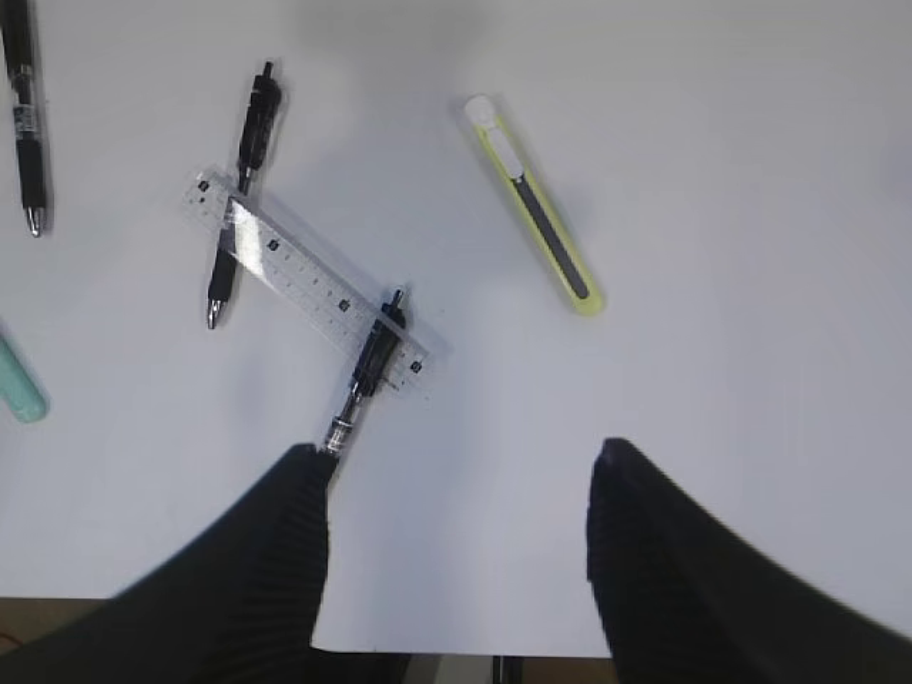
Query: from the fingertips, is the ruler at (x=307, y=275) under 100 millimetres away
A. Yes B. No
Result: B
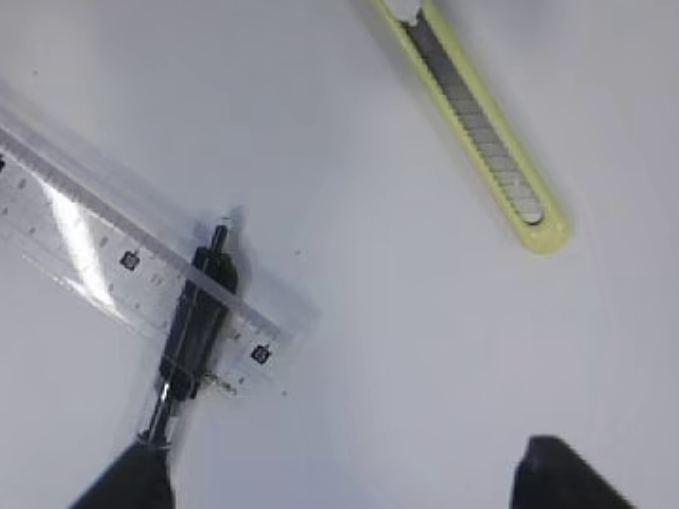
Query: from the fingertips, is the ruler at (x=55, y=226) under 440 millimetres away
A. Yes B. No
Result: A
